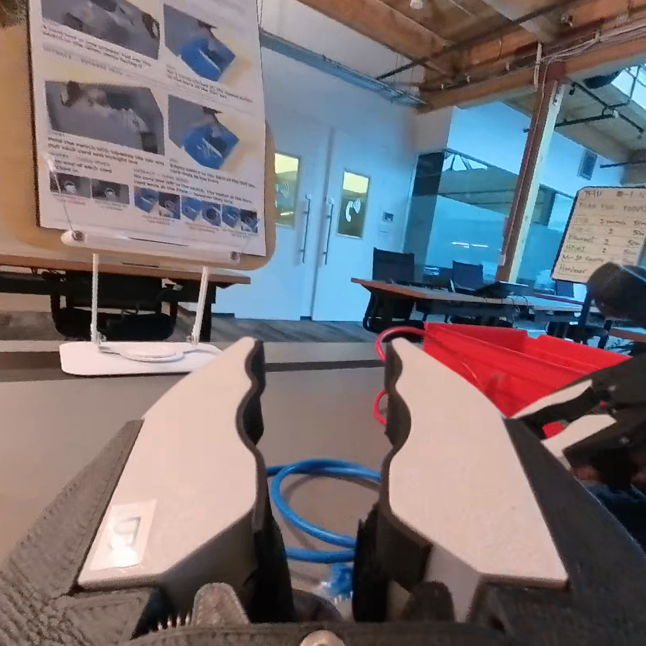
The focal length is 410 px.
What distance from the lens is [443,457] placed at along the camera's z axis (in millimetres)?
79

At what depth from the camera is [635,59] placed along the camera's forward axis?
3928mm

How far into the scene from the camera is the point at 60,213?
502 mm

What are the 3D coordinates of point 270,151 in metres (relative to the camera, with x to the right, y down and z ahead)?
(-0.080, -0.250, 0.668)

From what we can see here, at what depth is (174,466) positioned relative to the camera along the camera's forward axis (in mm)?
78

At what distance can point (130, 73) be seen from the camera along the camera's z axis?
1.837ft

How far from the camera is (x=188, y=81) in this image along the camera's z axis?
0.60 metres

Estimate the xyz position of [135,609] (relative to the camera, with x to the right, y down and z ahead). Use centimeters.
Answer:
(-2.6, 4.1, 5.3)

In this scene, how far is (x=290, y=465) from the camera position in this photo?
322mm

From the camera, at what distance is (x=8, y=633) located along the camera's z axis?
0.05m

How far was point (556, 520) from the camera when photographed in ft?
0.21

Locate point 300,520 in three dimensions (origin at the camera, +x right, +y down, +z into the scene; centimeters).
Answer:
(-1.4, 12.5, 24.3)
